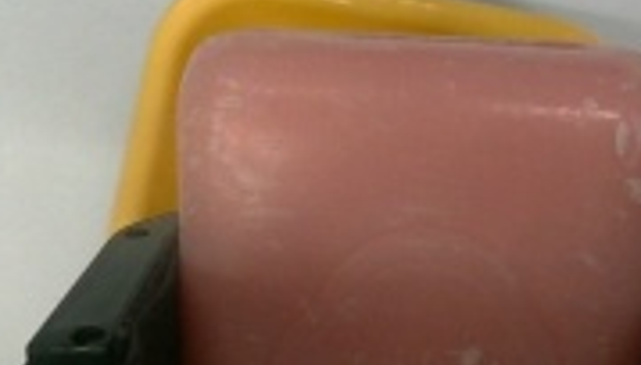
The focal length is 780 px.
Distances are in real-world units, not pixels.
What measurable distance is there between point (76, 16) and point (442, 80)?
139 millimetres

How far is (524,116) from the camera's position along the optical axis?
0.226 feet

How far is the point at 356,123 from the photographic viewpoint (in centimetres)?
6.9

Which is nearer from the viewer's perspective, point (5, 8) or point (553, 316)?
point (553, 316)

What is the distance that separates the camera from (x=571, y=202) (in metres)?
0.069

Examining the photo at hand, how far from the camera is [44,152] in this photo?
7.33 inches

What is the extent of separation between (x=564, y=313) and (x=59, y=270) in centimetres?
14.3

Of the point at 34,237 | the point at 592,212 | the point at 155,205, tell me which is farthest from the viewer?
the point at 34,237

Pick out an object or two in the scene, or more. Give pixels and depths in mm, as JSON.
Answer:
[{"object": "pink soap bar", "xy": [417, 359], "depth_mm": 71}]

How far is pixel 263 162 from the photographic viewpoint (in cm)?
7.1

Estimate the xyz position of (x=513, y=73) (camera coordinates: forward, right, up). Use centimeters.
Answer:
(7.1, 1.7, 1.0)

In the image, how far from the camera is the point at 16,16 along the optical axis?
0.618 feet

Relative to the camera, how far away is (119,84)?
0.185 m

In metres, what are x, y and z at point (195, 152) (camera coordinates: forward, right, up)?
(0.074, -0.012, 0.003)

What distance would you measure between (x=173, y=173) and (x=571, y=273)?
0.310 feet

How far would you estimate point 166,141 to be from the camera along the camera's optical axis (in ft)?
0.484

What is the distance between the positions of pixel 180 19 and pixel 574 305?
0.099 metres

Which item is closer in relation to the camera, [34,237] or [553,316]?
[553,316]
